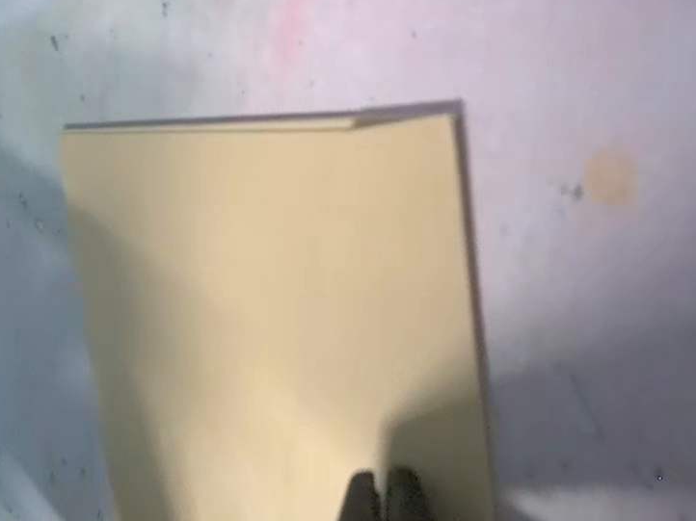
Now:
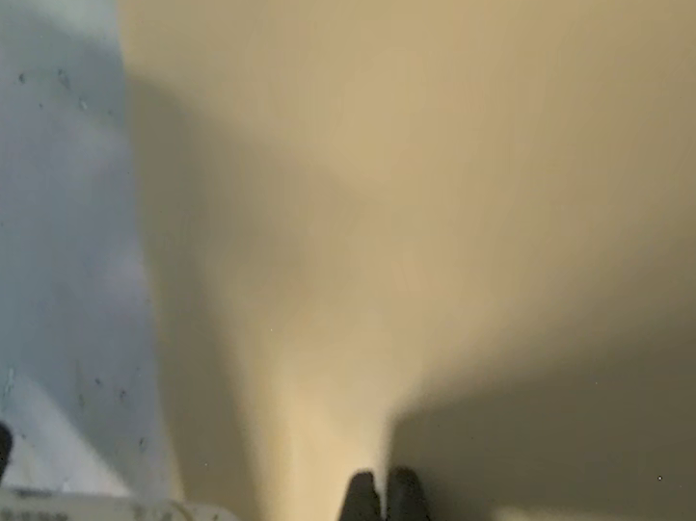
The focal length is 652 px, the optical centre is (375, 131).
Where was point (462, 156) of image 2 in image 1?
[294, 289]
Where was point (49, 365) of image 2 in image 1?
[25, 447]
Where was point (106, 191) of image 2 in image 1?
[59, 298]
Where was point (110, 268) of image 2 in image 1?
[66, 364]
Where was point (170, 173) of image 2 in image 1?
[104, 288]
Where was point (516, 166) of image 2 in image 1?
[327, 298]
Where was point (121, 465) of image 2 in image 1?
out of view
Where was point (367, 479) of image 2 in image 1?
on the gripper
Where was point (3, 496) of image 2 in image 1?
out of view
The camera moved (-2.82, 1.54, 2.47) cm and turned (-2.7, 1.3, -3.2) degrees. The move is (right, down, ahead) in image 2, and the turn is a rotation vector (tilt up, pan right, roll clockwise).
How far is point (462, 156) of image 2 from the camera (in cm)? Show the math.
Match in image 1: (294, 289)
Lens distortion: small, but non-square pixels can throw off triangulation
Depth by eye ≈ 8.4 cm
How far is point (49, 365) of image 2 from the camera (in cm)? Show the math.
Match in image 1: (25, 447)
Lens distortion: small, but non-square pixels can throw off triangulation
Depth by eye ≈ 17.5 cm
